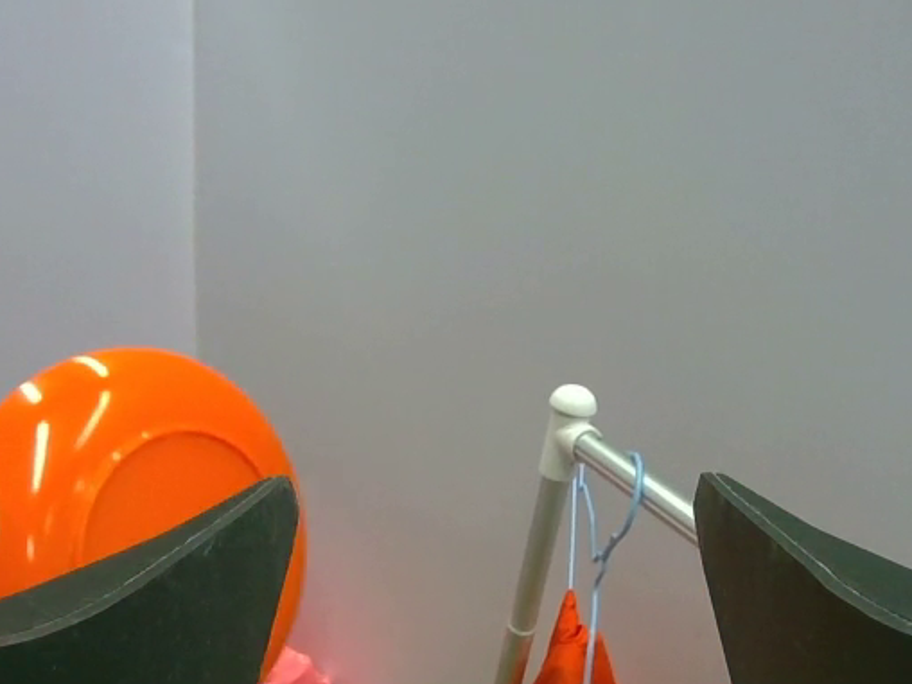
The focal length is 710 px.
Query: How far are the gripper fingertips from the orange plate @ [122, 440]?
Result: ~14.9 centimetres
